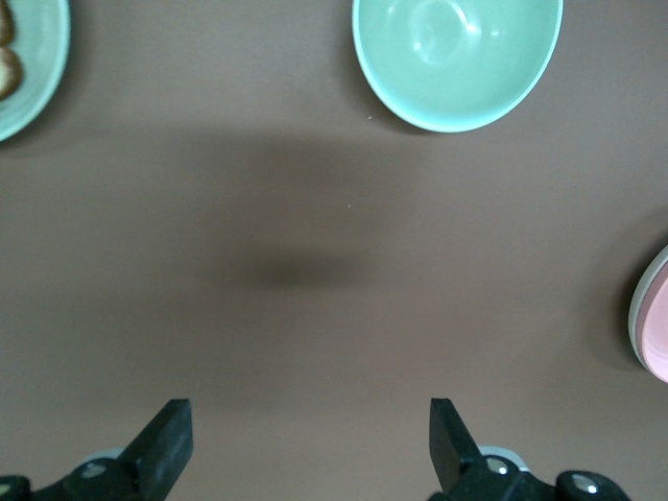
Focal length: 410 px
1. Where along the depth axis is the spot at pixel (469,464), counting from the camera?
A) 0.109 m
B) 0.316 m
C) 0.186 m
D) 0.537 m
A
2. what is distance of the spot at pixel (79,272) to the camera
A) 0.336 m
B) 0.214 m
A
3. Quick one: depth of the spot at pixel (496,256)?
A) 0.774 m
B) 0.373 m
B
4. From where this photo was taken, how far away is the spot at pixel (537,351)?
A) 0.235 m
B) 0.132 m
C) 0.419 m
C
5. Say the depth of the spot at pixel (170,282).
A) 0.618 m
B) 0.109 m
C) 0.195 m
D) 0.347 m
D
